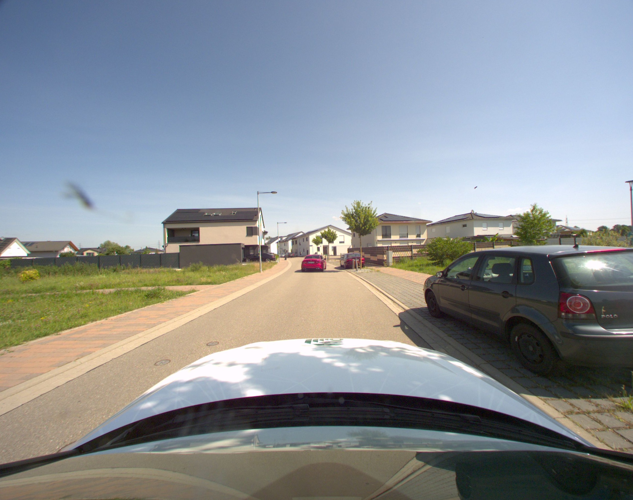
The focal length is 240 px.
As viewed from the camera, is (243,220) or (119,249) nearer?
(243,220)

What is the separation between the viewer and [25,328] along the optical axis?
468 centimetres

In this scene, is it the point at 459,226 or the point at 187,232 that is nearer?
the point at 187,232

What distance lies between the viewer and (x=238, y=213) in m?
38.0

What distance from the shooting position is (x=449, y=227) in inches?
1819

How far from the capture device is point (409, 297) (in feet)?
24.7

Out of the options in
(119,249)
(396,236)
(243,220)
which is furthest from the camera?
(119,249)

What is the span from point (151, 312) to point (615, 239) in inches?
649

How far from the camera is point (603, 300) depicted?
2.34 m

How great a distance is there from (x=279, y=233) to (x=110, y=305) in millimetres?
32552

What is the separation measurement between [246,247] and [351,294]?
31.5m

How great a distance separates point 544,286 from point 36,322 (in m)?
9.25

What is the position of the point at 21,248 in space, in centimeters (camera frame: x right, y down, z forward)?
(-7909, 2, 6253)

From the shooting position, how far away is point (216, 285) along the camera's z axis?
11.4 m

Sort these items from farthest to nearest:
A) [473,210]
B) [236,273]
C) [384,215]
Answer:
[473,210], [384,215], [236,273]

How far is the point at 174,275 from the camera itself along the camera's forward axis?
15.5 metres

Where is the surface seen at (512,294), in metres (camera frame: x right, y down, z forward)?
(2.45, 0.58, 3.03)

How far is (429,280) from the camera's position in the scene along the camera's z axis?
17.6 ft

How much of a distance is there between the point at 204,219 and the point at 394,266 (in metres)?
29.1

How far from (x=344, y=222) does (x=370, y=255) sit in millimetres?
8357

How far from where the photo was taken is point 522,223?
19.2m

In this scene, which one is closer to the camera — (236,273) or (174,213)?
(236,273)

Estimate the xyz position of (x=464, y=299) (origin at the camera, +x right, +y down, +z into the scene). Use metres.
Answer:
(2.43, 0.85, 4.02)
